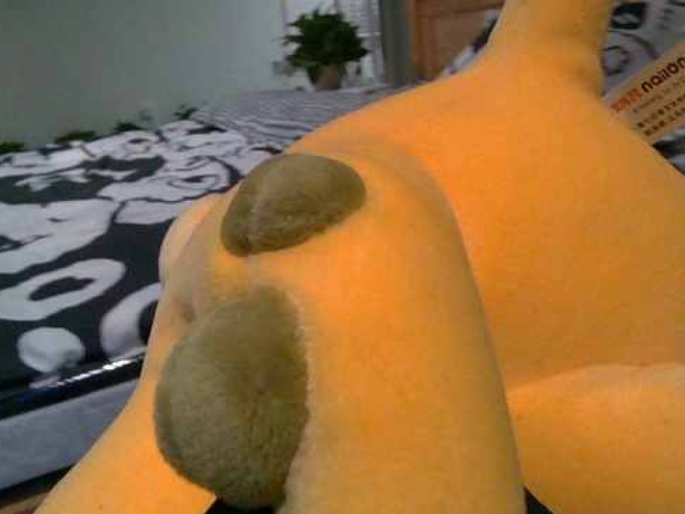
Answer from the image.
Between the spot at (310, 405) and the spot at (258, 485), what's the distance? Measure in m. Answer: 0.010 m
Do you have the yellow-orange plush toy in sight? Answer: yep
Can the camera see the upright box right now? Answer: nope
